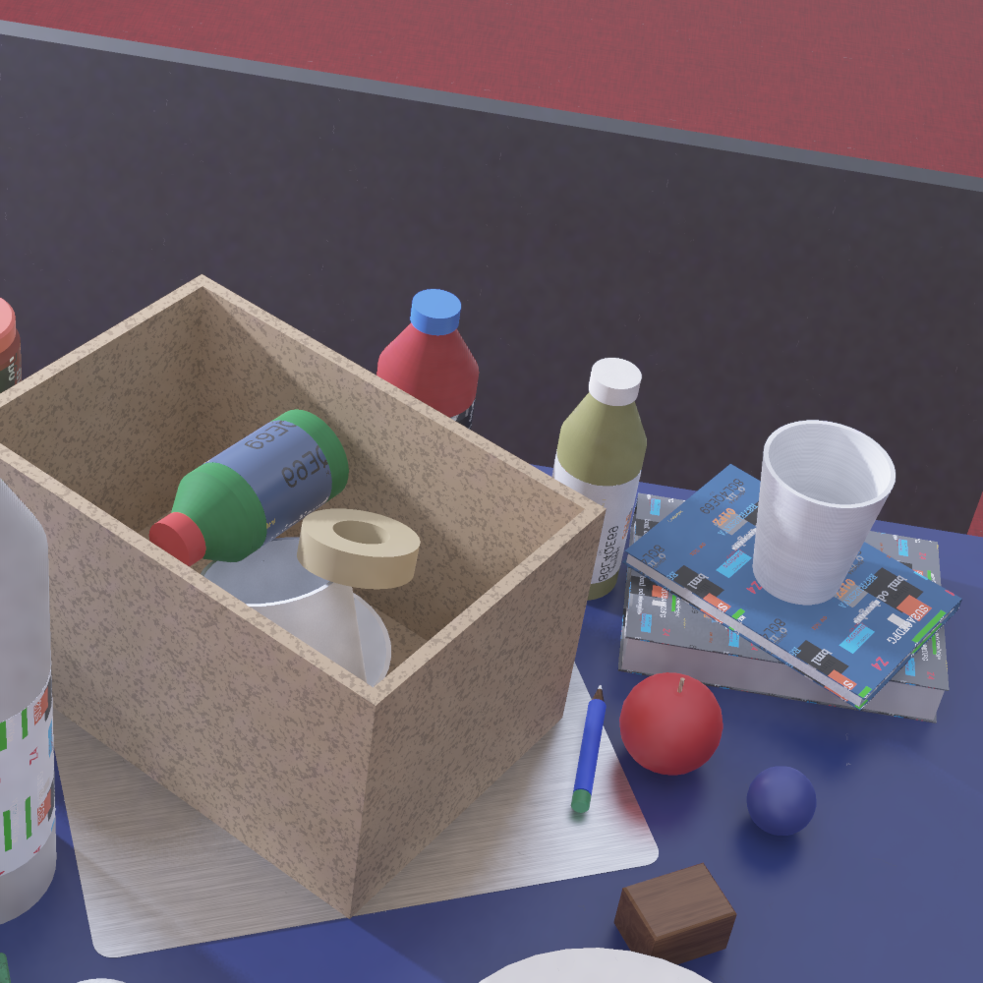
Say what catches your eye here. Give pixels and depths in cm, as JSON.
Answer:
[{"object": "bottle", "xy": [254, 491], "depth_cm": 115.3}, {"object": "pen", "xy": [589, 753], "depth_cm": 122.9}]

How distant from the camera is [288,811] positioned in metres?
1.118

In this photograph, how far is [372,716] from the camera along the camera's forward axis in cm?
102.8

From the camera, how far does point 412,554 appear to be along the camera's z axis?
114.2cm

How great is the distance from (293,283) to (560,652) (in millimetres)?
586

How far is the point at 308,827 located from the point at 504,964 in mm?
129

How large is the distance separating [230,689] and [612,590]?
13.30 inches

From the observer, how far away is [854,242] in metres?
1.608

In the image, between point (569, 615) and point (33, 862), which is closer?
point (33, 862)

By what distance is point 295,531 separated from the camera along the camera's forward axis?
52.05 inches

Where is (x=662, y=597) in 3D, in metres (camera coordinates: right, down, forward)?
(0.106, 0.066, 1.310)

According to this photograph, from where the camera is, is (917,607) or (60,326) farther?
(60,326)

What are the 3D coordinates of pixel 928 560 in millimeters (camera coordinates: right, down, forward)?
(284, 45, 1365)

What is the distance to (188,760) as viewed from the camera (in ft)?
3.794

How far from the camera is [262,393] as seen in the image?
127.4 cm

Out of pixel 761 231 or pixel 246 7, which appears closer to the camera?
pixel 761 231

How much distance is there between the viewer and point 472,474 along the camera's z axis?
1192 mm

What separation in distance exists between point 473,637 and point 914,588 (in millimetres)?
370
